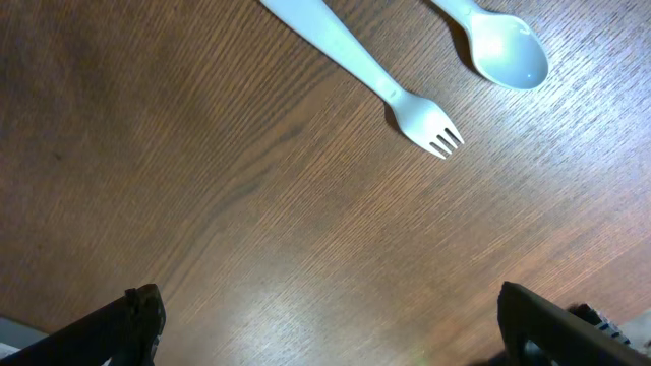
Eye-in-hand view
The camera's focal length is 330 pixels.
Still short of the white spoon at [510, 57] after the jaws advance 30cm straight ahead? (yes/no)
no
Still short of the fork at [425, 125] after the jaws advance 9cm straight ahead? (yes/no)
yes
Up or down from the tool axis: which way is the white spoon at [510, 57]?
The gripper should go up.
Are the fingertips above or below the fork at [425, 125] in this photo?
In the photo, the fingertips are below the fork at [425, 125].
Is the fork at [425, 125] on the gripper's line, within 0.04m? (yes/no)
no
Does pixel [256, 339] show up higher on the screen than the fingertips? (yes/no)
No.
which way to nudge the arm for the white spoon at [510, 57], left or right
Looks like right.
